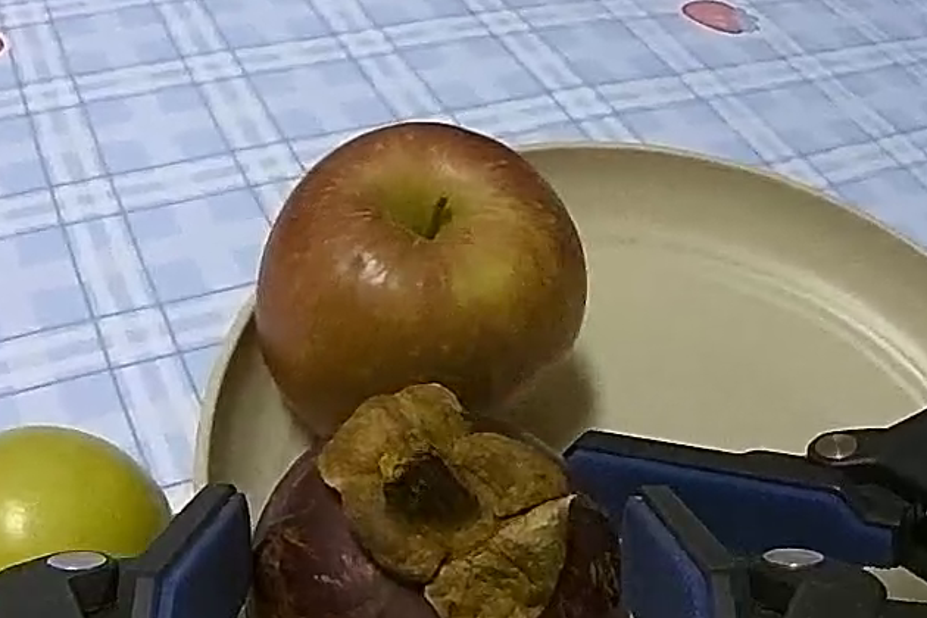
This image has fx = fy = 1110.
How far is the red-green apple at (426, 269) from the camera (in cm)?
20.1
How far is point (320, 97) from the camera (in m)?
0.318
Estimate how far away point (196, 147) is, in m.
0.294
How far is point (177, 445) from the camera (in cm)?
22.1
